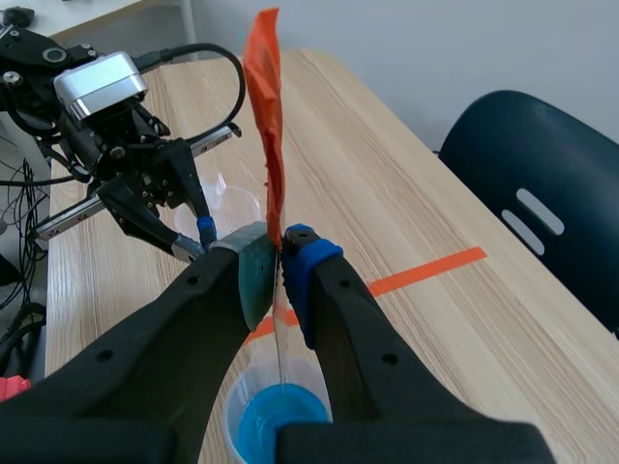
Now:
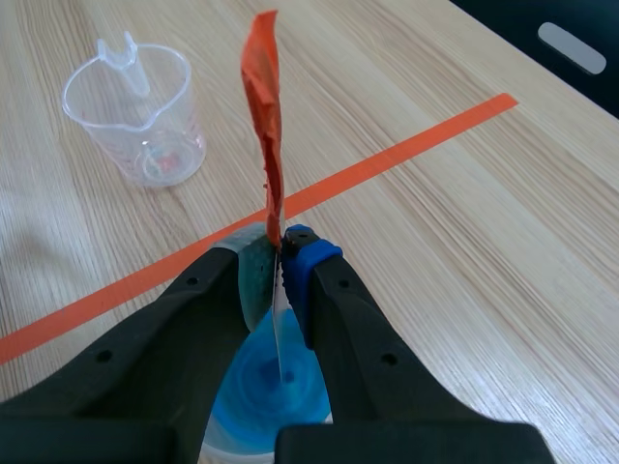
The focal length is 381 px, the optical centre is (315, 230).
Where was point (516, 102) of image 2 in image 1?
[485, 255]
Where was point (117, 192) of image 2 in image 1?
hidden
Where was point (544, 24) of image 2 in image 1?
[517, 191]
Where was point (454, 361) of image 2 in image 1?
hidden
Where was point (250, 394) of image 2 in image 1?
[267, 445]
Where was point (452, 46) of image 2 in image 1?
[444, 204]
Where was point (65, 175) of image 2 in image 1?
[152, 260]
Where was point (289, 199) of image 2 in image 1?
hidden
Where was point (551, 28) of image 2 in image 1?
[522, 193]
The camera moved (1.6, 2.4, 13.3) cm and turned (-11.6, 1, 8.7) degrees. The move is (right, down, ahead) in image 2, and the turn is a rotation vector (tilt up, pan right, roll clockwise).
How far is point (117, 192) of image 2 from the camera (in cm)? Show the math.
Same point in image 1: hidden, so can't triangulate
Depth by eye ~ 33.3 cm
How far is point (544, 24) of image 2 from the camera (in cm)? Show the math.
Same point in image 1: (517, 191)
Lens distortion: small
With the camera's turn undone = (517, 191) rotated by (11.6, -1, -8.7) degrees = (504, 80)
Shift in y = 80 - 24 = 56 px
Pixels from centre = 80 - 230 = -150 px
Depth = (focal length * move down - pixels from centre * move ahead) / shift = (381 * 2.4 - (-150) * 13.3) / 56 = (914.4 - (-1995)) / 56 = 2909.4 / 56 = 52.0 cm
